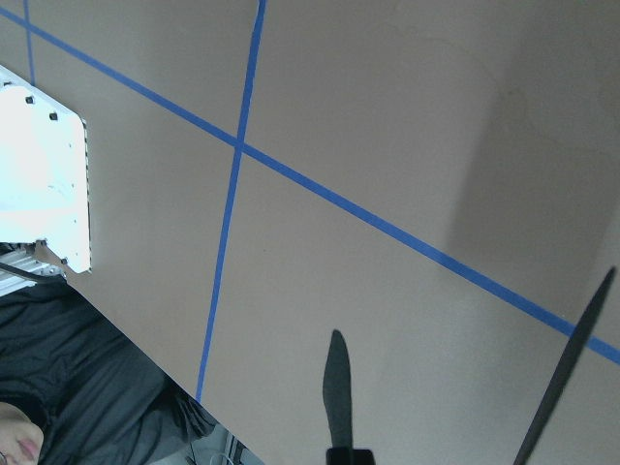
depth reading for the surface at (483, 387) = 15.0 inches.
depth reading for the surface at (153, 290) = 24.5 inches.
depth reading for the surface at (138, 434) = 33.7 inches.
depth reading for the surface at (477, 63) = 12.0 inches.
